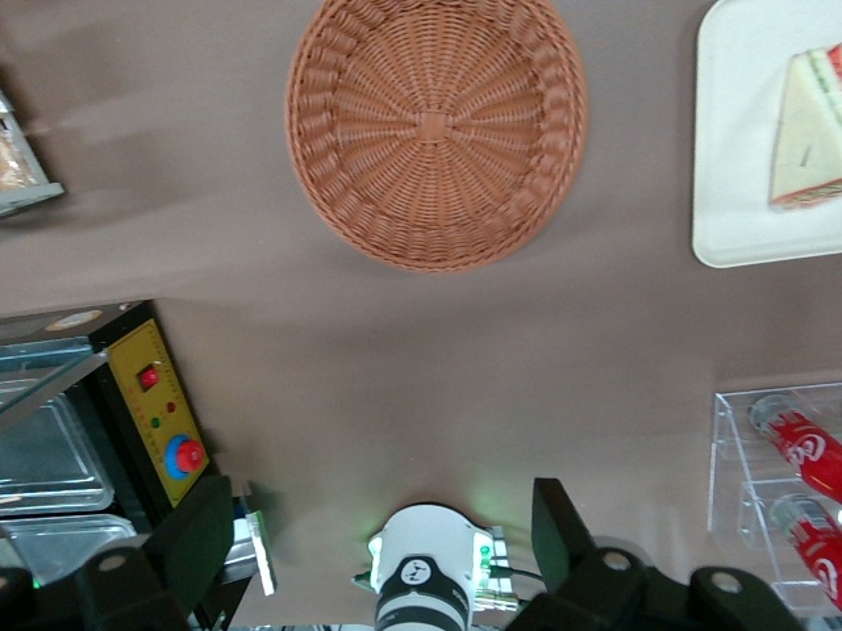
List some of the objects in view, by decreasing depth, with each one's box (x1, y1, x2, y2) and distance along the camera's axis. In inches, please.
1. clear plastic container: [0, 515, 136, 585], 27.6 in
2. clear plastic container: [0, 338, 113, 518], 25.2 in
3. clear plastic container: [708, 384, 842, 618], 24.6 in
4. brown wicker basket: [287, 0, 587, 272], 21.1 in
5. red bottle: [771, 493, 842, 610], 20.9 in
6. red bottle: [750, 394, 842, 503], 20.8 in
7. white square plate: [693, 0, 842, 268], 19.1 in

